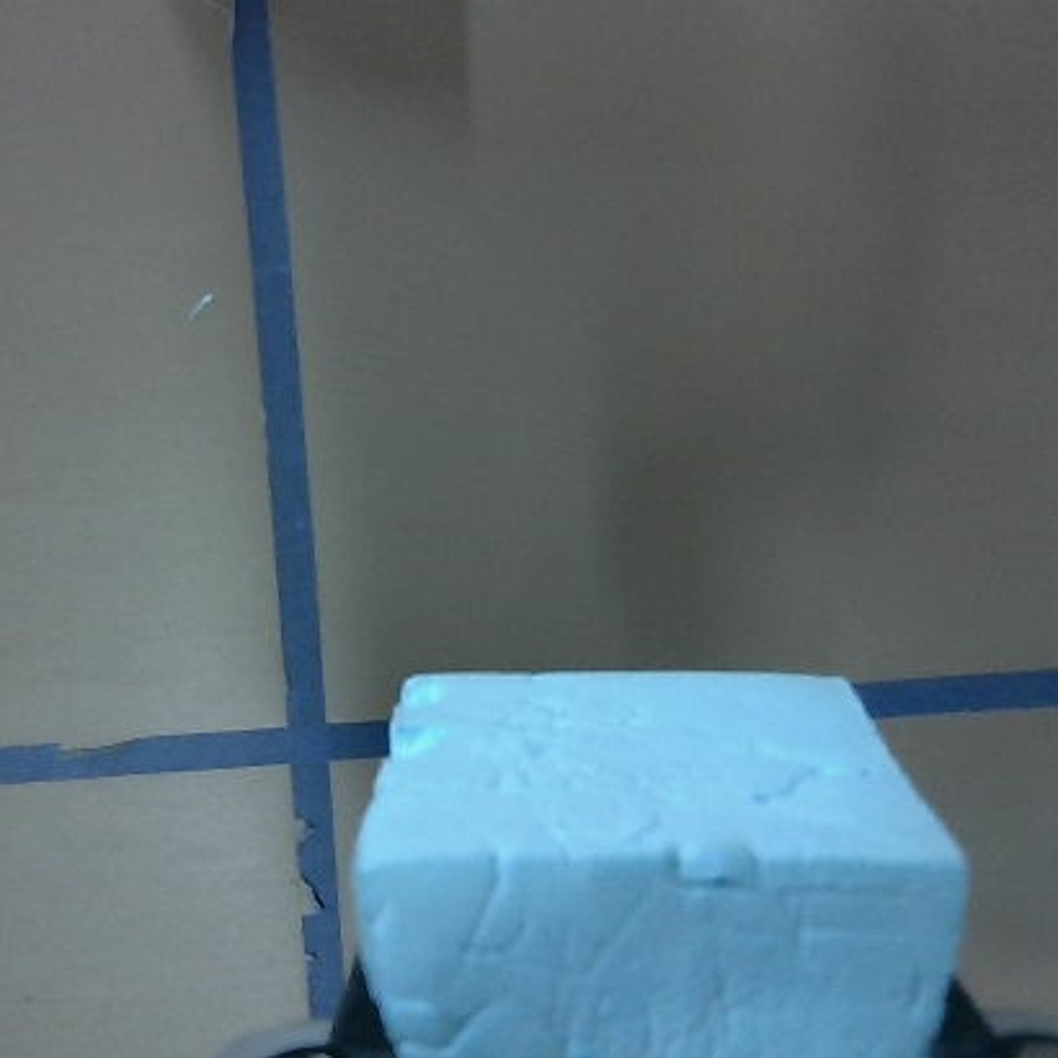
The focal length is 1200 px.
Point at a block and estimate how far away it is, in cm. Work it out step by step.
Position in the image: (661, 901)
Endpoints: (359, 904), (963, 904)
Size in pixels = 963 - 359 = 604 px
Physical size ≈ 5.8 cm
Depth = focal length * physical size / size in pixels = 1200 * 5.8 / 604 = 11.5 cm
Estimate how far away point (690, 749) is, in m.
0.14
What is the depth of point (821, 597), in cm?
30.7
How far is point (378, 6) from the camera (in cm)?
29.0
